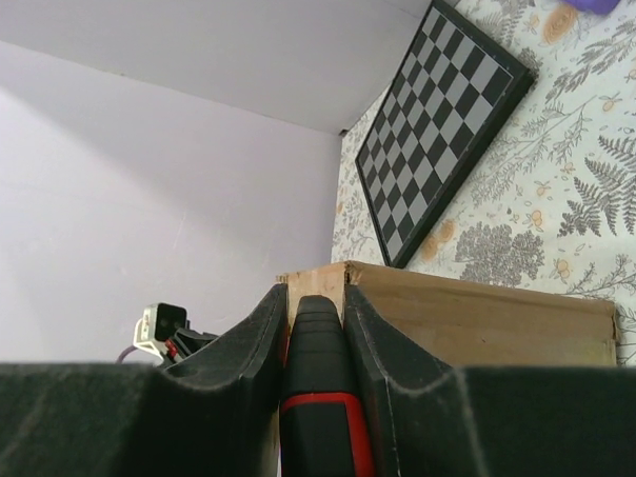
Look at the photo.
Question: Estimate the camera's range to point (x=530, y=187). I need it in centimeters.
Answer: 40.6 cm

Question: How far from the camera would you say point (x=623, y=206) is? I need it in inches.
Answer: 12.3 in

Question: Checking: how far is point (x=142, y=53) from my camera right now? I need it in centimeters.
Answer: 83.9 cm

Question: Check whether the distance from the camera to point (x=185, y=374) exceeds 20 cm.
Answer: nope

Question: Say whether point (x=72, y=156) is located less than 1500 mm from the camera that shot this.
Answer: yep

